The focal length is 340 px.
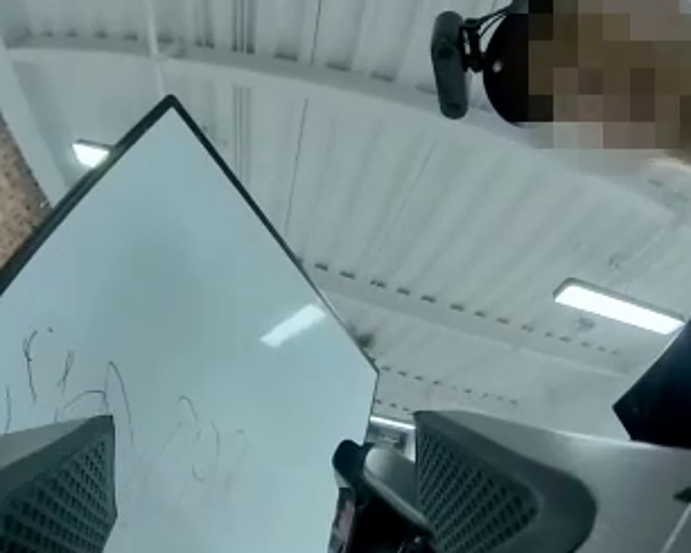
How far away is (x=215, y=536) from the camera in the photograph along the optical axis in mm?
531

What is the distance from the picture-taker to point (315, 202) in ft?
7.646

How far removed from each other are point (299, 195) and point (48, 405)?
2.124m

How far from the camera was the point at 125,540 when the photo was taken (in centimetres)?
36.8

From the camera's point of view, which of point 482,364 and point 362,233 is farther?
point 482,364

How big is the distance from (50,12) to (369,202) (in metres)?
2.450

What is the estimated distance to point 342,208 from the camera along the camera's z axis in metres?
2.334

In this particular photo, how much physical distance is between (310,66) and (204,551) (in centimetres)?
186.2

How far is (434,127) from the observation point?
5.097 feet

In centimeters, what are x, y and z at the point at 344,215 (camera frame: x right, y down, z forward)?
(-0.2, -42.8, 238.5)

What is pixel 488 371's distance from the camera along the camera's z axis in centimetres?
391.9

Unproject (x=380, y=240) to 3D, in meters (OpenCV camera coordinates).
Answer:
(0.262, -0.264, 2.534)

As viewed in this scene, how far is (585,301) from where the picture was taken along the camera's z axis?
6.622 feet

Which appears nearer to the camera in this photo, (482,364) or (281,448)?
(281,448)

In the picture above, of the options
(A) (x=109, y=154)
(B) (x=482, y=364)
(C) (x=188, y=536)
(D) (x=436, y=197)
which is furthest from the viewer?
(B) (x=482, y=364)

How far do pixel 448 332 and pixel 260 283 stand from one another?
2679 millimetres

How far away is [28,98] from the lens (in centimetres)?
159.1

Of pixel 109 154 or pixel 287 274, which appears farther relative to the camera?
pixel 287 274

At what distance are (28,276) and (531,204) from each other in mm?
2325

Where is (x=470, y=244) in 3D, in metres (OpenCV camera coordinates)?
(0.886, -0.213, 2.399)

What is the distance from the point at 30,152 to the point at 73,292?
2659 mm

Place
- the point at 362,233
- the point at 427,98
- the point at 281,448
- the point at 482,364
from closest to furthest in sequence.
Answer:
1. the point at 281,448
2. the point at 427,98
3. the point at 362,233
4. the point at 482,364

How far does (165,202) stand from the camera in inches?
19.54
